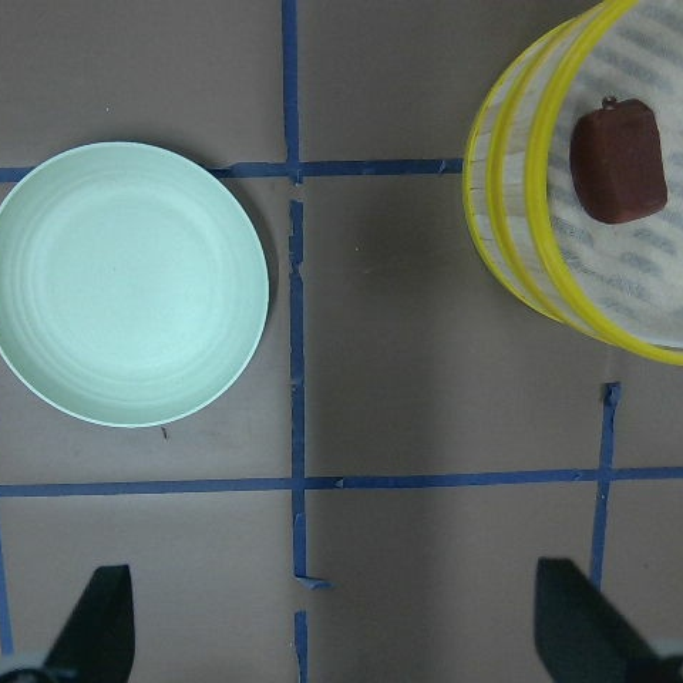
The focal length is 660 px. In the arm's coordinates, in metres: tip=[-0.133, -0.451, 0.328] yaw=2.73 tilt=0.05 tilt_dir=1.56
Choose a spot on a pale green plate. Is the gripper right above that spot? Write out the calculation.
Pale green plate: at (124, 276)
Where the gripper would land: (288, 347)
Gap right in the picture ≈ -0.120 m
Gap up in the picture ≈ 0.057 m
Picture right, in the arm's axes = (cos(yaw), sin(yaw)) = (cos(2.73), sin(2.73)) = (-0.916, 0.400)
Picture up, in the arm's axes = (-sin(yaw), cos(yaw)) = (-0.400, -0.916)
Move = gap right × picture right + gap up × picture up = -0.120 × (-0.916, 0.400) + 0.057 × (-0.400, -0.916) = (0.087, -0.100) m
Target = tip + move = (-0.133, -0.451) + (0.087, -0.100) = (-0.046, -0.551) m
Distance to move = √(0.087² + (-0.100)²) = 0.133 m
Lined up (within 0.02 m)? 0.133 ≥ 0.02, so no
